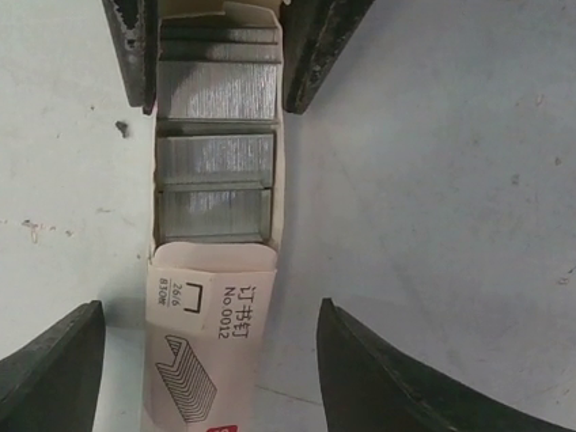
The picture puts the surface at (11, 177) at a depth of 133 millimetres.
The vector from the surface at (568, 337) to the surface at (167, 417) has a length of 114 millimetres.
Along the camera's viewing axis, the surface at (209, 424) is 137 millimetres out.
In camera coordinates, the surface at (167, 417) has a depth of 136 millimetres.
From the lens, the surface at (159, 306) is about 128 millimetres away.
The surface at (568, 337) is at a depth of 172 millimetres.
The estimated depth of the surface at (520, 228) from the camera is 159 millimetres.
The surface at (112, 113) is at a depth of 133 millimetres.
